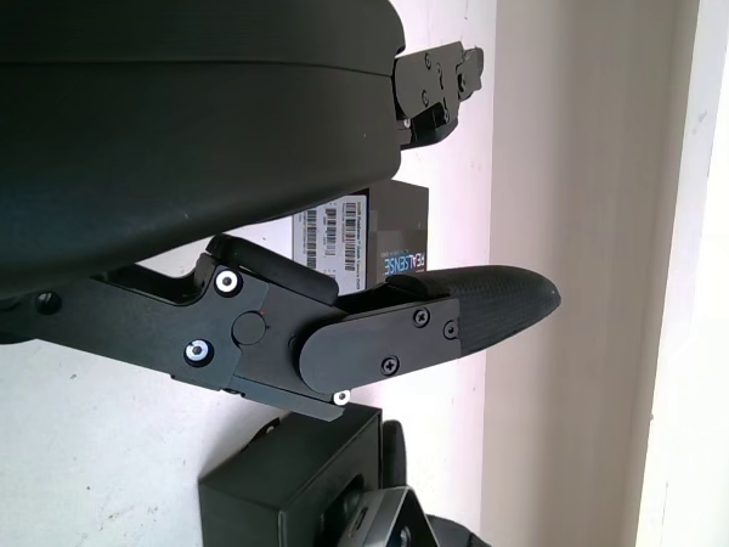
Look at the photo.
> Depth of the surface at 627,528 from the viewer?
[a] 23 in
[b] 13 in
[c] 71 in
[d] 41 in
b
> Roughly how far is the surface at 535,9 from the surface at 208,486 in the actual scene?
[a] 22 in
[b] 64 in
[c] 13 in
[d] 38 in
c
> Who's closer to the camera, the surface at 564,73 or the surface at 208,486?
[a] the surface at 564,73
[b] the surface at 208,486
b
> What's the depth to the surface at 574,92?
[a] 20 in
[b] 12 in
[c] 7 in
b
